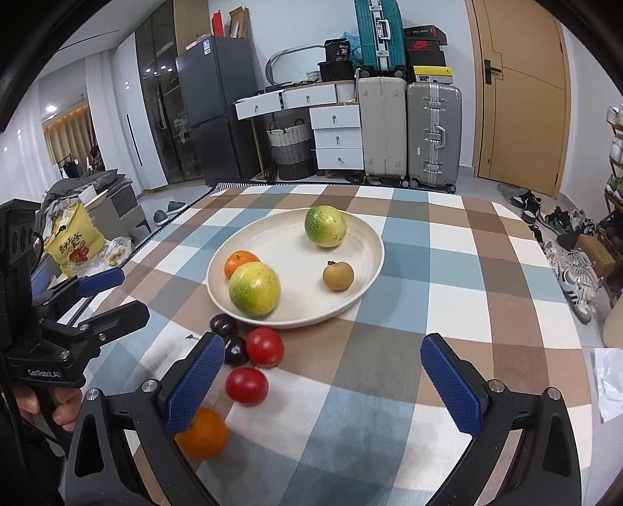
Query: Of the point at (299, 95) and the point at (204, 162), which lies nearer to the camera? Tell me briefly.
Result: Going with the point at (299, 95).
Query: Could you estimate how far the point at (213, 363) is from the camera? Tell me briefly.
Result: About 0.09 meters.
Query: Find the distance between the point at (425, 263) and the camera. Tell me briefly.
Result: Approximately 0.26 meters.
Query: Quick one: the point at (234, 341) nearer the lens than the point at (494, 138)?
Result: yes
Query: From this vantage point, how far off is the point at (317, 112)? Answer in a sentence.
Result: The point at (317, 112) sits about 1.79 meters away.
